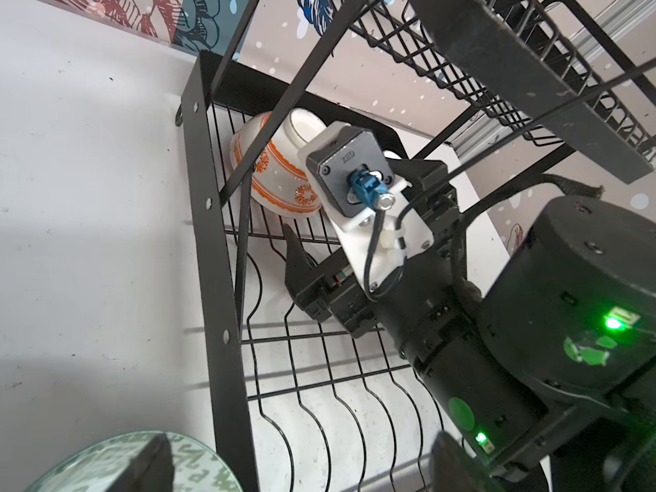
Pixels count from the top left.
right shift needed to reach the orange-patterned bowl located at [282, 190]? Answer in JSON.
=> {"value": false}
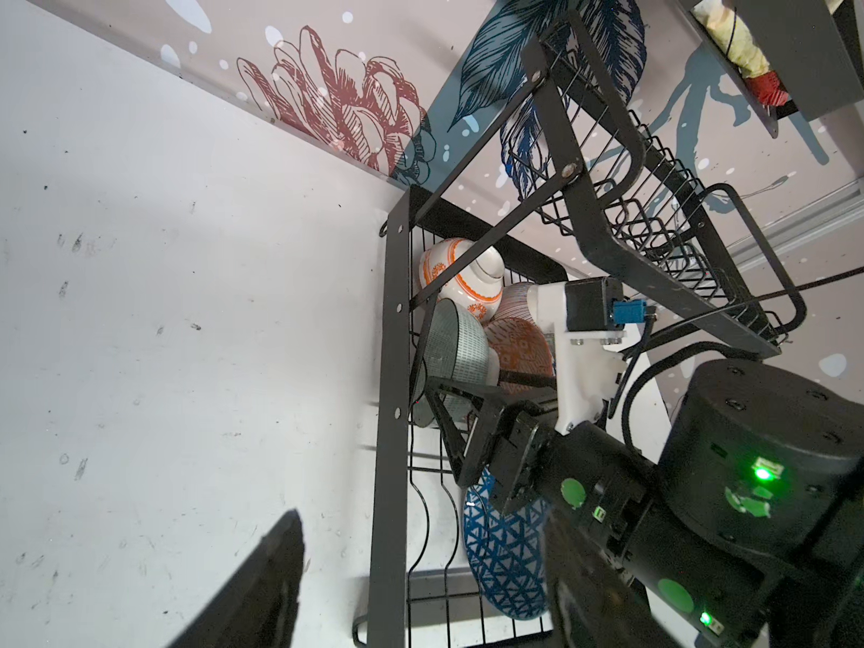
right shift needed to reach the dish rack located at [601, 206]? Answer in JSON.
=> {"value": true}
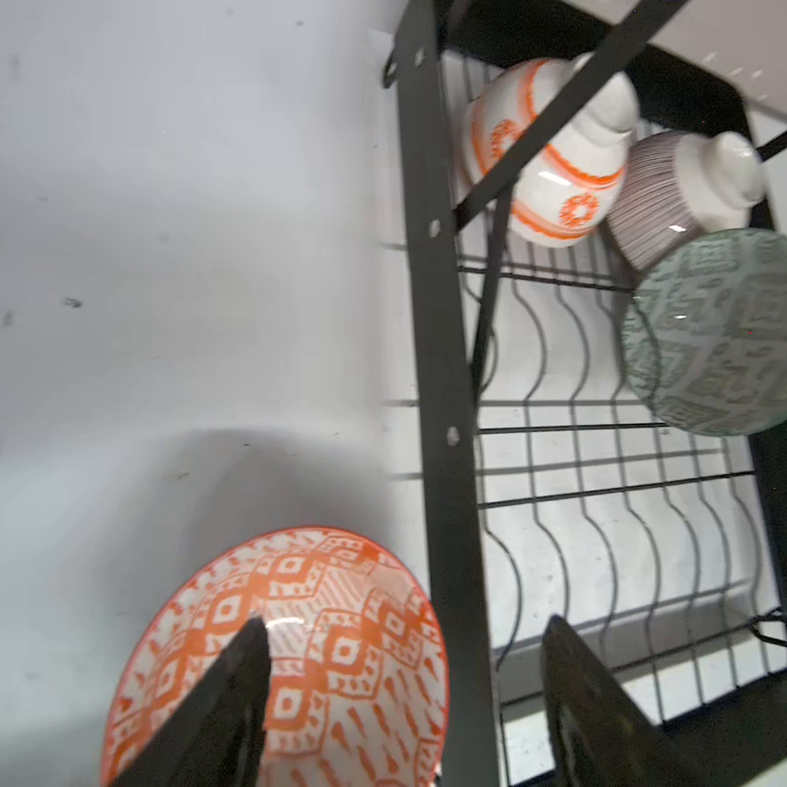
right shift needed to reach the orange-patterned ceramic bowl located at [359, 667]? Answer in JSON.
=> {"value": false}
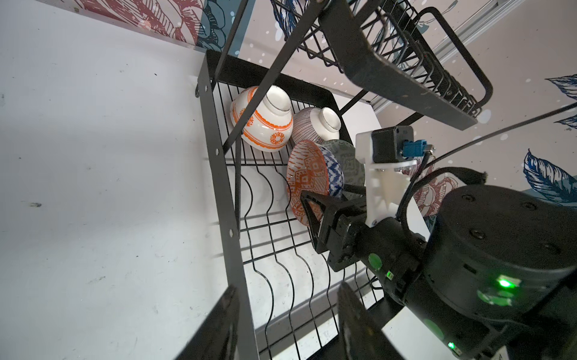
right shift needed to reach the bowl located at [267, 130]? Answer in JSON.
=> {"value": false}
